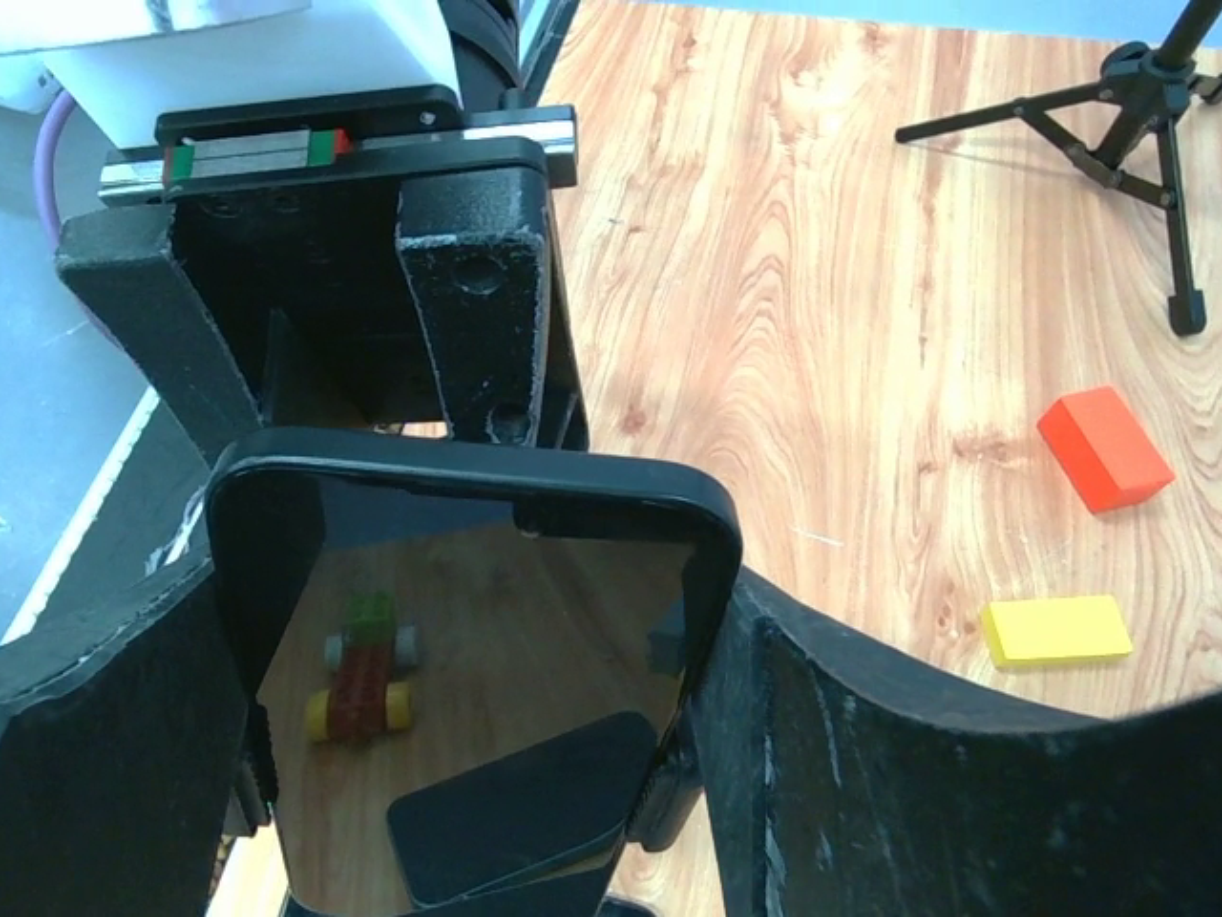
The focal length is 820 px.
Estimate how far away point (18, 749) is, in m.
0.072
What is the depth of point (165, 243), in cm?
12.6
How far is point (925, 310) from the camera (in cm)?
43.1
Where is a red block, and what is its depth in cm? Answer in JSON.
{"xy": [1116, 469], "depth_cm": 35.2}
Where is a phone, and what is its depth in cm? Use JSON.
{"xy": [459, 577], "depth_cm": 11.3}
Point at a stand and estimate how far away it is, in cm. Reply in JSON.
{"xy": [1150, 85], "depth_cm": 39.8}
